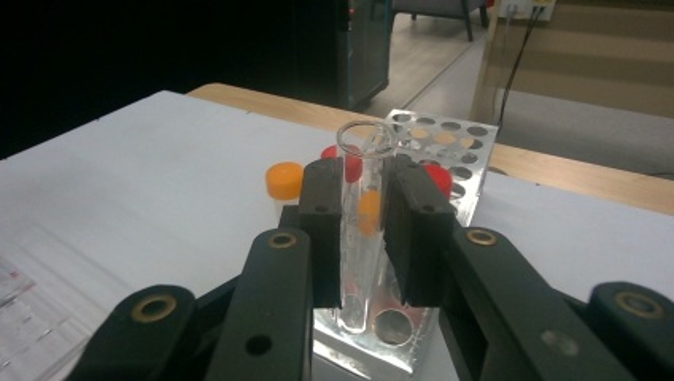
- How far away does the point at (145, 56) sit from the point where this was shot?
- 99.6 cm
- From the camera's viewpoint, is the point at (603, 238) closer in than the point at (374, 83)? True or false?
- true
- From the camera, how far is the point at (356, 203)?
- 9.0 cm
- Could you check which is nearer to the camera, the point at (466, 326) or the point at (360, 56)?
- the point at (466, 326)
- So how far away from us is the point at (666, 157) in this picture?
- 159.2 cm
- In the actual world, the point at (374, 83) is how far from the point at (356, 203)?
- 204.2 cm
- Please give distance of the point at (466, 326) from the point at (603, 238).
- 31.0 cm
